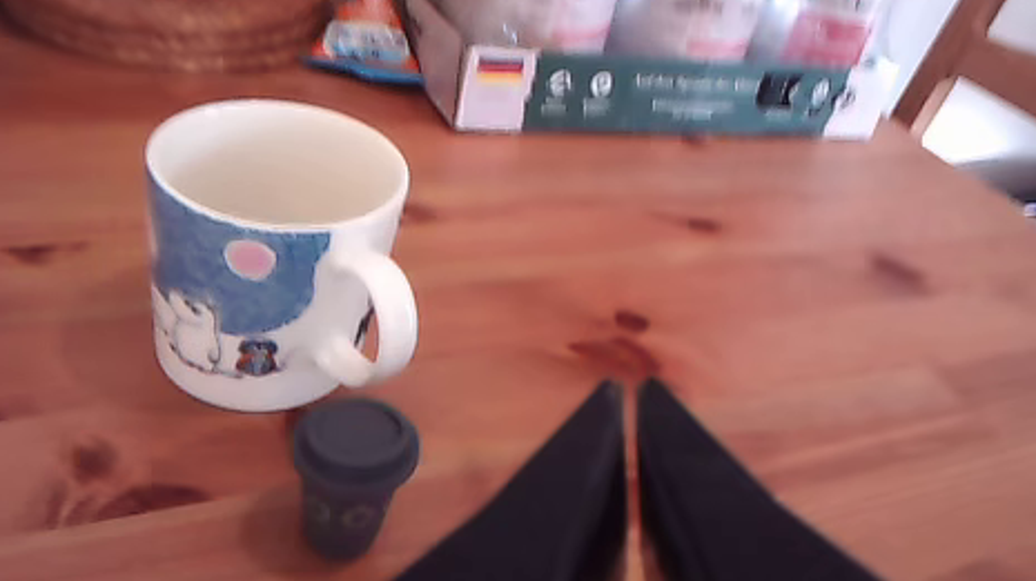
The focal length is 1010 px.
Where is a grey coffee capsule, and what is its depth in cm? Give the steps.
Position in the image: (355, 473)
Edge pixels: (350, 396), (368, 549)
Span in pixels = sqrt((368 - 350)**2 + (549 - 396)**2) = 154 px
Actual span ~ 4.7 cm
Depth = focal length * actual span / span in pixels = 1010 * 4.7 / 154 = 30.8 cm
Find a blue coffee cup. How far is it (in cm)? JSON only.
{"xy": [277, 252], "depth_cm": 30.5}
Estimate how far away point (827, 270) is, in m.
0.530
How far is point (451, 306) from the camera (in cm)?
42.2
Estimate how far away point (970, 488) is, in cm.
40.9
